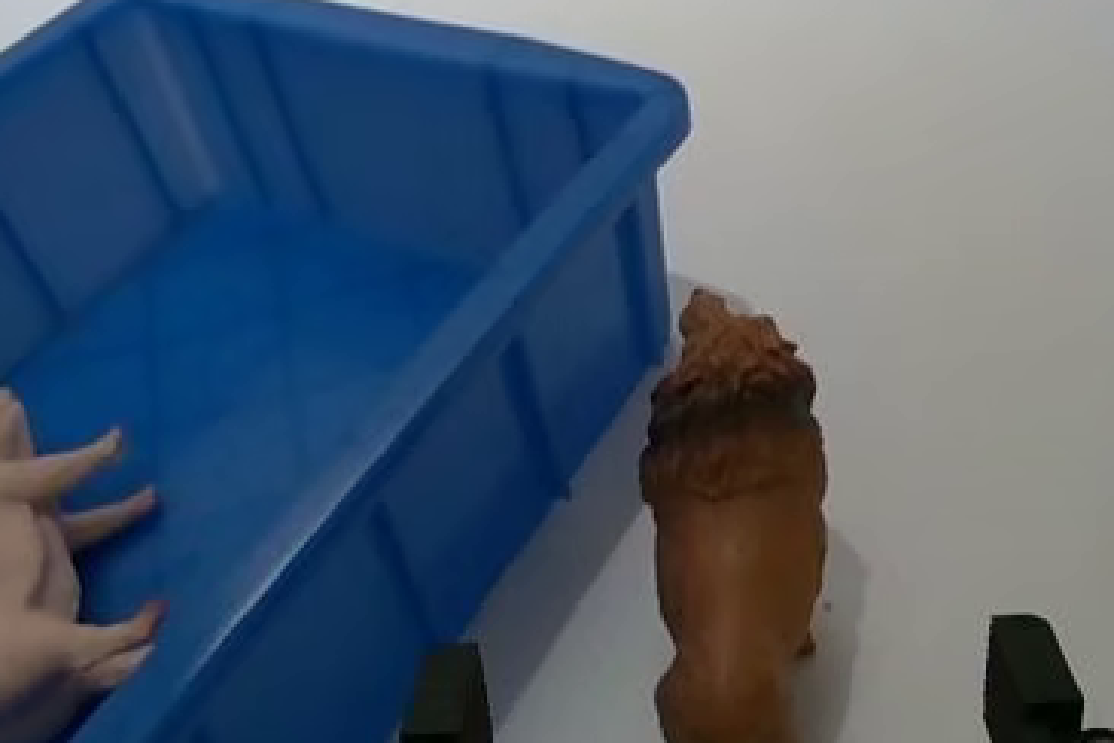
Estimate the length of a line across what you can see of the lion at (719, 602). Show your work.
Actual span ~ 2.7 cm
Endpoints: (662, 602), (814, 602)
Span in pixels = 814 - 662 = 152 px
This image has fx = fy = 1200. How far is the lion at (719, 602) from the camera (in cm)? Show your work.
Distance from the camera = focal length * actual span / span in pixels = 1200 * 2.7 / 152 = 21.3 cm
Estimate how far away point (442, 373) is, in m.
0.214
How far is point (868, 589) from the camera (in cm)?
26.3
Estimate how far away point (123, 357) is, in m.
0.324
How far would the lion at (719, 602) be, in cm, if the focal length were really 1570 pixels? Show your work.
Distance from the camera = focal length * actual span / span in pixels = 1570 * 2.7 / 152 = 27.9 cm
